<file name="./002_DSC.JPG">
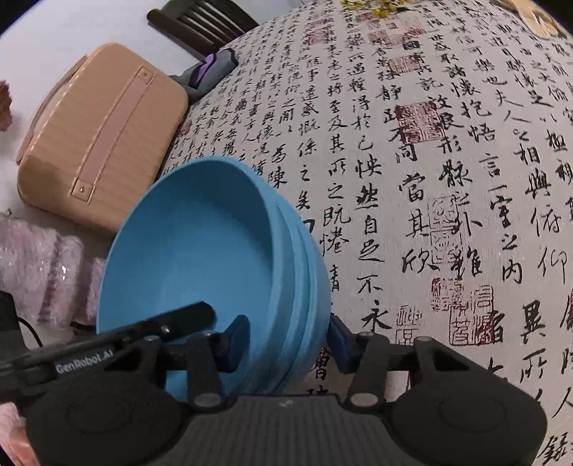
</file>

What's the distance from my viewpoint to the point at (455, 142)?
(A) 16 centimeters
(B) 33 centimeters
(A)

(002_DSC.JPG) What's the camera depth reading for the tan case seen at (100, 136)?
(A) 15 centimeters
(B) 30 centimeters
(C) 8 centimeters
(B)

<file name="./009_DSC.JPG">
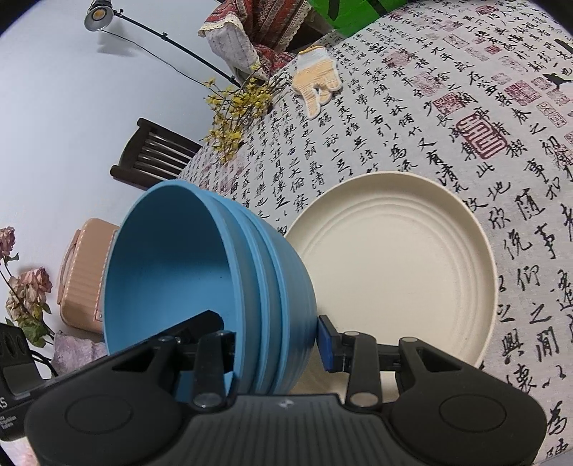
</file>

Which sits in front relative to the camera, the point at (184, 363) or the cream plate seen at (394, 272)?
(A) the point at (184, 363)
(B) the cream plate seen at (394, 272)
(A)

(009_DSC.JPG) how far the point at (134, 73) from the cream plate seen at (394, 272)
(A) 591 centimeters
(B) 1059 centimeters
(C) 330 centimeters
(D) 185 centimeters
(D)

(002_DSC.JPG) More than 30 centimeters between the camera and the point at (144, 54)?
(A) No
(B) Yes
(B)

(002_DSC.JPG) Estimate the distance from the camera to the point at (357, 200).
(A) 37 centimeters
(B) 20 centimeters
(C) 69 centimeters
(B)

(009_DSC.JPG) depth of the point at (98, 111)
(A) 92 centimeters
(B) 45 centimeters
(A)

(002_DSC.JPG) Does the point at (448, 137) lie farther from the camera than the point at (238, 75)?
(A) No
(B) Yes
(A)

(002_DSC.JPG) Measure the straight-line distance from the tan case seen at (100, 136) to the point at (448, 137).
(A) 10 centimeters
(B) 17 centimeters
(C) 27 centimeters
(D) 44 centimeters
(D)

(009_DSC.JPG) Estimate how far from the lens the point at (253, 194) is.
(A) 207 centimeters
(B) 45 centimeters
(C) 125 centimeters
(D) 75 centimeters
(B)

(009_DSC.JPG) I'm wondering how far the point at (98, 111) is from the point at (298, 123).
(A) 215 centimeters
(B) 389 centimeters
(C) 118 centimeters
(C)

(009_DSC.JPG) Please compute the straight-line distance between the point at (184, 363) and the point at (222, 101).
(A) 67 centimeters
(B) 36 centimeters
(A)

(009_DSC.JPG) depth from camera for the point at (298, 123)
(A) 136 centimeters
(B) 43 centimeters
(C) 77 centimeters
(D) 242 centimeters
(B)

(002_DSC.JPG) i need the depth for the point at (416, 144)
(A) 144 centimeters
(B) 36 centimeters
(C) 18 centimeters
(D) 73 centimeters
(C)

